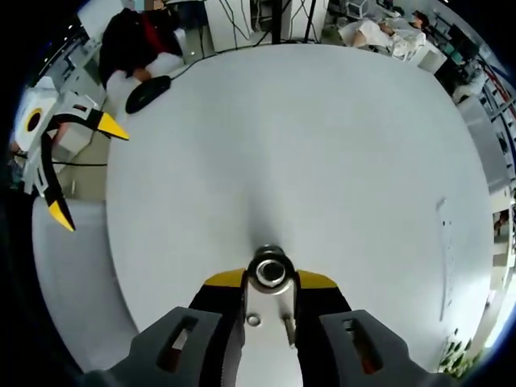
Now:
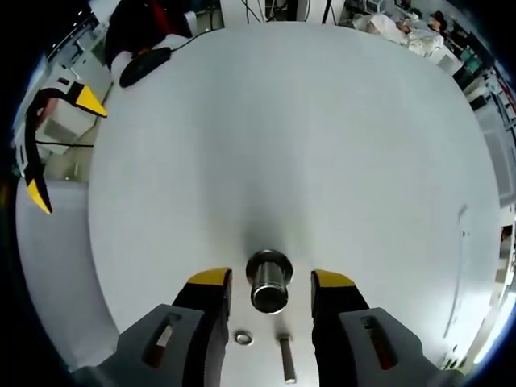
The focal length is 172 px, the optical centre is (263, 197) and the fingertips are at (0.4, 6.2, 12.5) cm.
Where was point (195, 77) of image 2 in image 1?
[196, 106]
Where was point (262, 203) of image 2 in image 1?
[259, 210]
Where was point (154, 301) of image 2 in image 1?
[171, 304]
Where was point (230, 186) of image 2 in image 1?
[233, 199]
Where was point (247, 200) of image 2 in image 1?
[247, 209]
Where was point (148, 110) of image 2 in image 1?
[157, 136]
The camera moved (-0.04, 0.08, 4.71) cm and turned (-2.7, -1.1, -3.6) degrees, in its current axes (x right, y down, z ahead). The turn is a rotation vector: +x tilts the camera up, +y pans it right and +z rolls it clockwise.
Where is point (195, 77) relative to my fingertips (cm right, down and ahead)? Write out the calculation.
Same point in image 1: (196, 106)
Lens distortion: too large to triangulate
Depth: about 17.7 cm
Right of the camera: about -9.2 cm
Down from the camera: about -16.2 cm
From the fingertips = (right, down, depth) - fingertips = (-9.2, -16.2, 17.7) - (0.4, 6.2, 12.5) = (-9.6, -22.4, 5.2) cm
If I closed now, would that point be between the fingertips? no
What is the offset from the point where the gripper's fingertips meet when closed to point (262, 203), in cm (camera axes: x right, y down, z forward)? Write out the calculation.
Same point in image 1: (259, 210)
Lens distortion: small
Without the rotation = (259, 210) rotated by (2.7, 1.1, 3.6) degrees = (262, 202)
Shift in y = 202 - 203 = -1 px, too small to triangulate
Depth: about 14.9 cm
Right of the camera = (x - centre x) * depth / focal length = (262 - 263) * 14.9 / 172 = -0.1 cm
Down from the camera = (y - centre y) * depth / focal length = (203 - 197) * 14.9 / 172 = 0.5 cm
From the fingertips = (right, down, depth) - fingertips = (-0.1, 0.5, 14.9) - (0.4, 6.2, 12.5) = (-0.5, -5.7, 2.4) cm
If I closed now, would that point be between the fingertips? no
